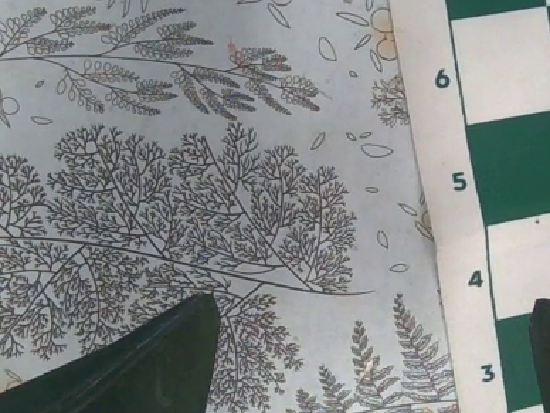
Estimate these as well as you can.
**Question:** Now find how far the spot at (x=254, y=250) is from the spot at (x=387, y=261). [centimetres] Digits only.
**Answer:** 4.8

**Question:** camera to the spot at (x=305, y=247) distance pls
[centimetres] Digits only.
**Answer:** 21.9

**Question:** Let me know the depth of the spot at (x=254, y=250). [centimetres] Digits only.
**Answer:** 22.0

**Question:** Report the depth value at the spot at (x=285, y=77). [centimetres] Digits only.
**Answer:** 21.6

